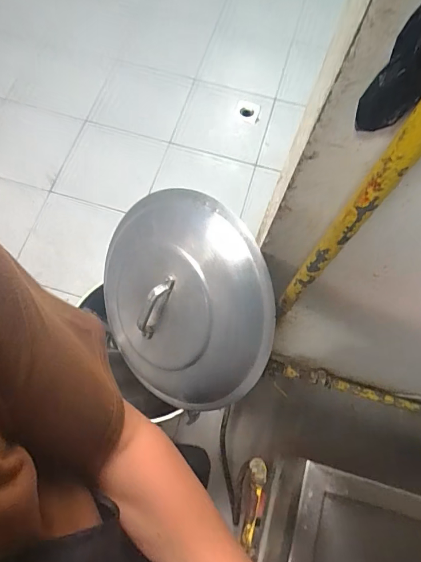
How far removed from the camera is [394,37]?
263 mm

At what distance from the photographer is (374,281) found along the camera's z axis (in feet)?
1.917

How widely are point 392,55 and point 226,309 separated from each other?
41.8 centimetres

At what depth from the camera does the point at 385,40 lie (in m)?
0.267

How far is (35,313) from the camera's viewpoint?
0.814ft

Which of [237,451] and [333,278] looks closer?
[333,278]

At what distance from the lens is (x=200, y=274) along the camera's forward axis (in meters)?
0.617

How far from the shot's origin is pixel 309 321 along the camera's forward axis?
0.796 metres

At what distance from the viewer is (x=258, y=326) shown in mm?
609

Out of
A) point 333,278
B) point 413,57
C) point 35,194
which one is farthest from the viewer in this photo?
point 35,194

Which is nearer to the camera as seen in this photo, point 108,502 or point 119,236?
point 108,502

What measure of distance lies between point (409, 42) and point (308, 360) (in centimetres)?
87.6

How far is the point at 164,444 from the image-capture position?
0.357m

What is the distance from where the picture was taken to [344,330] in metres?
0.798

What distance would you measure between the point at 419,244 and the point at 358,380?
0.681 m

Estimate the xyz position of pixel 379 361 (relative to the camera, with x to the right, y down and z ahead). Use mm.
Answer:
(394, 191, 912)

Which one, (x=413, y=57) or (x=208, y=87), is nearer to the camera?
(x=413, y=57)

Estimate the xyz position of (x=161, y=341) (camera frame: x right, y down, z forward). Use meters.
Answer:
(-0.091, 0.111, 0.691)

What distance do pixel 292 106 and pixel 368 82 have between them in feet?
4.689

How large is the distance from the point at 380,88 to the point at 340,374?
2.967 ft

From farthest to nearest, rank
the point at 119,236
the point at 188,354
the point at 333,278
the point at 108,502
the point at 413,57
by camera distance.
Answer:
the point at 119,236
the point at 188,354
the point at 333,278
the point at 108,502
the point at 413,57

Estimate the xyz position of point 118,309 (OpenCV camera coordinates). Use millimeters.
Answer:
(-181, 56, 743)

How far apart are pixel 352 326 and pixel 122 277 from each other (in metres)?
0.462
